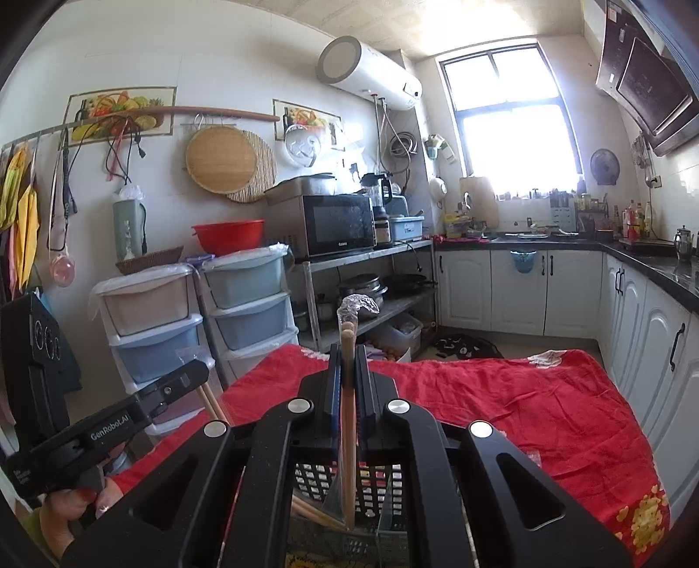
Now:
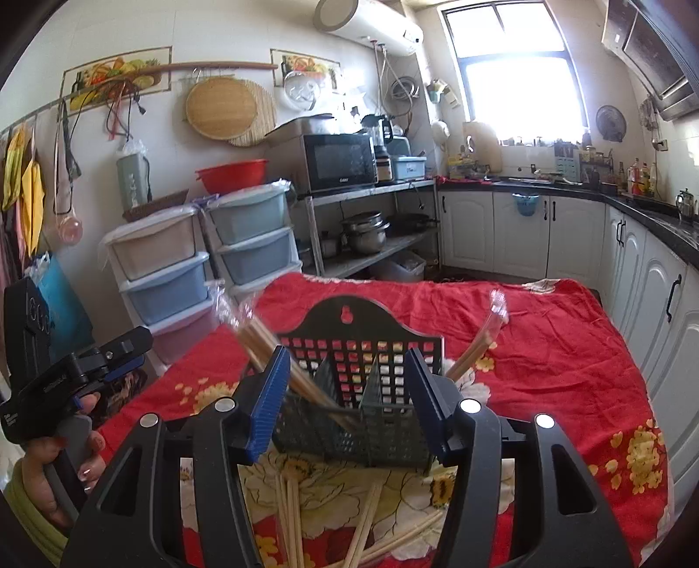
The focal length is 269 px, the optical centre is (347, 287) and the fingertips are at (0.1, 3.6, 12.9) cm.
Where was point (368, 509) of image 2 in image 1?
out of view
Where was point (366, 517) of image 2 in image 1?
out of view
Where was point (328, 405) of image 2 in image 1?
[341, 528]
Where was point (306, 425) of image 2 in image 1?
[316, 537]
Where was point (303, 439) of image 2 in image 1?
[311, 545]
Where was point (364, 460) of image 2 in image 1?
[374, 562]
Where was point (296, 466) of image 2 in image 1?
[303, 566]
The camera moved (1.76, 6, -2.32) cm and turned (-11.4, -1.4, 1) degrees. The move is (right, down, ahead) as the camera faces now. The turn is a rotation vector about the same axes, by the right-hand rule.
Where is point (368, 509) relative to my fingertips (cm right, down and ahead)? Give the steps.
In image 1: out of view, so can't triangulate
Depth by eye ≈ 17.8 cm
Right of the camera ≈ 1.9 cm
Down from the camera ≈ 19.7 cm
Offset = (right, down, depth) - fingertips = (1.9, 19.7, 17.8) - (0.1, 3.6, 12.9) = (1.8, 16.1, 4.9) cm
Would the fingertips close on that exact spot? no
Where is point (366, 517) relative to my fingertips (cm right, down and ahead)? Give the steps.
In image 1: out of view, so can't triangulate
Depth by eye ≈ 17.1 cm
Right of the camera ≈ 1.7 cm
Down from the camera ≈ 20.2 cm
Offset = (right, down, depth) - fingertips = (1.7, 20.2, 17.1) - (0.1, 3.6, 12.9) = (1.6, 16.6, 4.2) cm
Would the fingertips close on that exact spot? no
